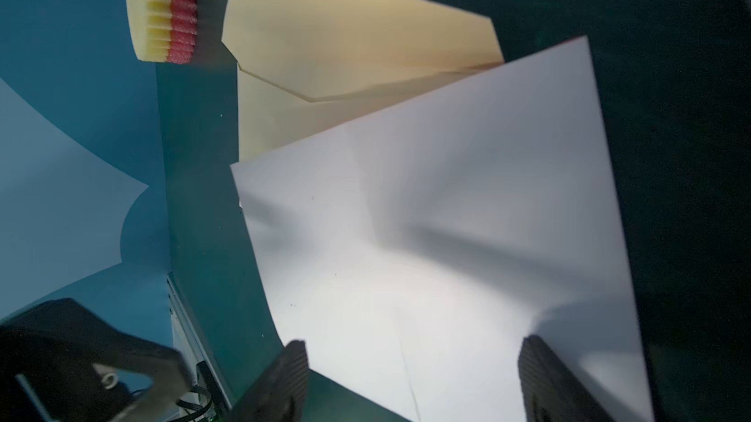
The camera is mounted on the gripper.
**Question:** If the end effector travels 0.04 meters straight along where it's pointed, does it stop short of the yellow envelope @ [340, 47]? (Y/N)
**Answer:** Y.

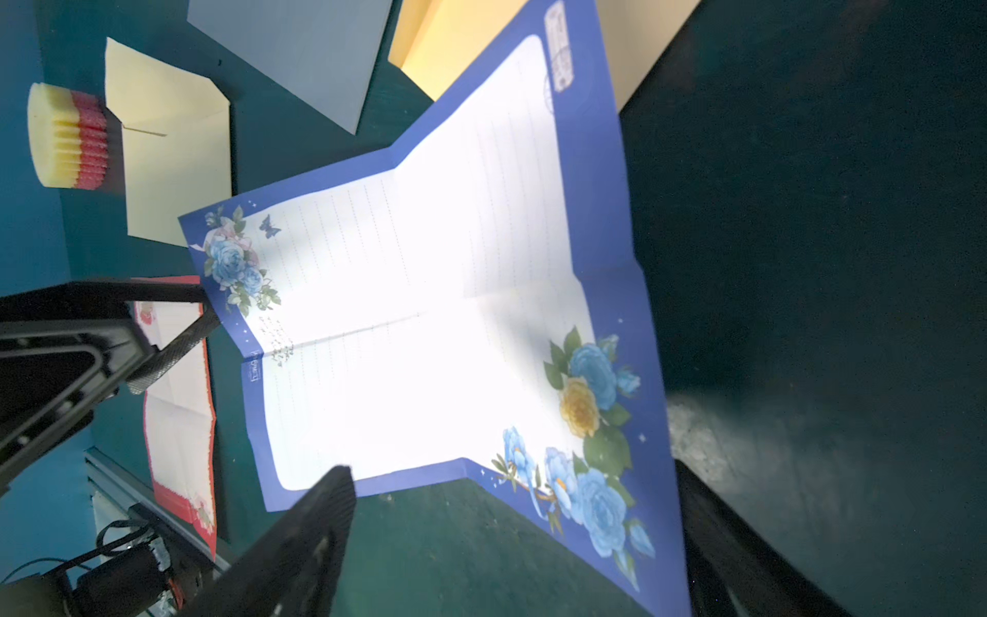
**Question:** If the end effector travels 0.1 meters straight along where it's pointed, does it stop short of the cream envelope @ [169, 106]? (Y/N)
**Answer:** Y.

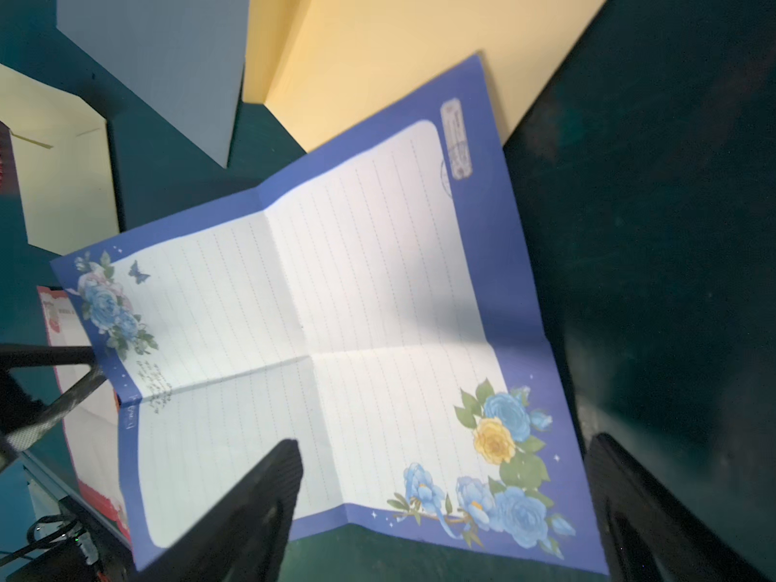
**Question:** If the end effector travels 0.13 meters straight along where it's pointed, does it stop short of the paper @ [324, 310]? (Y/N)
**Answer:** N.

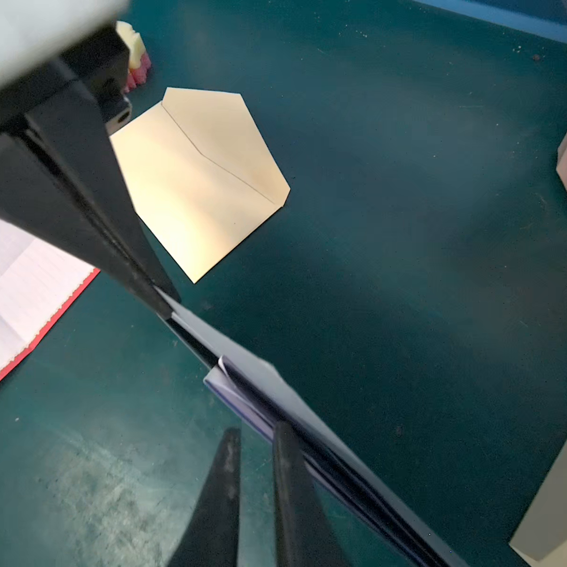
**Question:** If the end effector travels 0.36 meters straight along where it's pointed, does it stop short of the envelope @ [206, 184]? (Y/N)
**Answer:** N.

